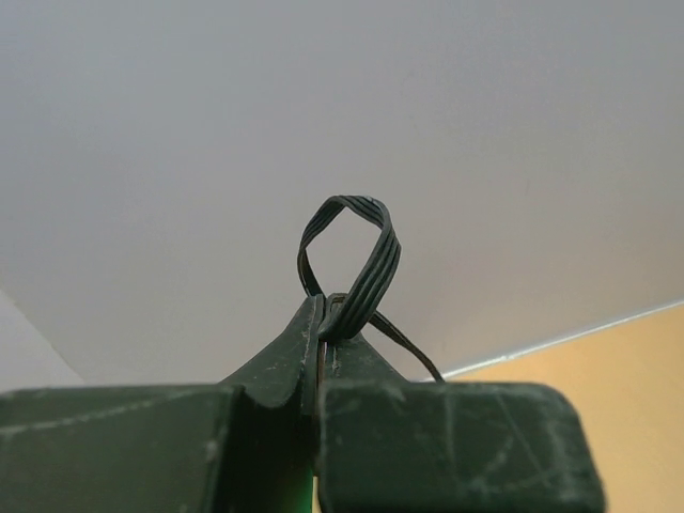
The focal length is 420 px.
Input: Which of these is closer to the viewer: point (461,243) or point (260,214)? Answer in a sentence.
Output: Point (260,214) is closest.
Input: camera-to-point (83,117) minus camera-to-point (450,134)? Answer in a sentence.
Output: I'd say -9.0 cm.
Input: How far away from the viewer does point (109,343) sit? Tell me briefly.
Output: Around 54.6 cm.
